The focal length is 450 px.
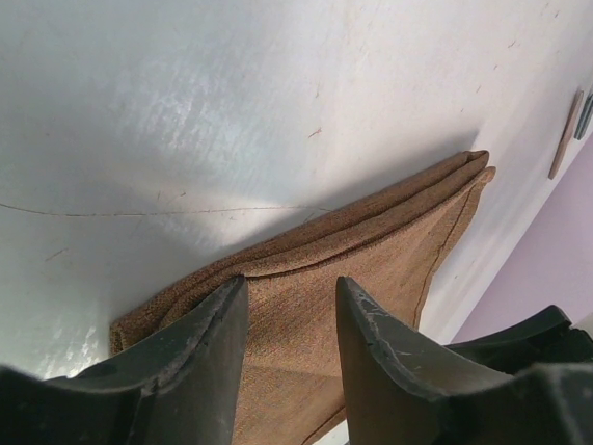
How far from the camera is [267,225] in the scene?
0.15 m

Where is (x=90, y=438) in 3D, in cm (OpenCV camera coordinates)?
(-2.2, 2.3, 4.6)

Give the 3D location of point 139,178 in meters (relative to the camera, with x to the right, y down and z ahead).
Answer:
(-0.036, -0.010, 0.101)

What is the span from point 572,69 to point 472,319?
0.59 meters

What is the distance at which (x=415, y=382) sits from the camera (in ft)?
0.21

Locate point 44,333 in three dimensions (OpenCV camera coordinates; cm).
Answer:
(-6.0, 2.6, 10.3)

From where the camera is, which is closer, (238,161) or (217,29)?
(217,29)

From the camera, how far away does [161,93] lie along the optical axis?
9.4 centimetres

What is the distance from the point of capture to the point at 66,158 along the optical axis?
8.5cm

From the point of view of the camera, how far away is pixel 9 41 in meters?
0.07

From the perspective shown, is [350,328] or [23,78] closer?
[23,78]

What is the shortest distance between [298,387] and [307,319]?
87 millimetres

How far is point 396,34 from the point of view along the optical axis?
149mm

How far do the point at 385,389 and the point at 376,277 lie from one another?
0.563ft

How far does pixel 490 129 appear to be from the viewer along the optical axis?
29.2 cm

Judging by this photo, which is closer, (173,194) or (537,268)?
(173,194)

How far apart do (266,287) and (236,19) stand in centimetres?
9.2

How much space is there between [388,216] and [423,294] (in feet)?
0.52

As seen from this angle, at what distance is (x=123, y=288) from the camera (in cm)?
11.5

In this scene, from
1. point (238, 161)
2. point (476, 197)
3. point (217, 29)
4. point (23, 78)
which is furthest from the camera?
point (476, 197)

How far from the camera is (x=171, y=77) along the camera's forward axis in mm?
94

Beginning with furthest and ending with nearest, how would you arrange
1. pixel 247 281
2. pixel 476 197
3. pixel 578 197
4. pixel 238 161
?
pixel 578 197 > pixel 476 197 > pixel 247 281 > pixel 238 161

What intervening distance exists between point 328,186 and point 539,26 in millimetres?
179
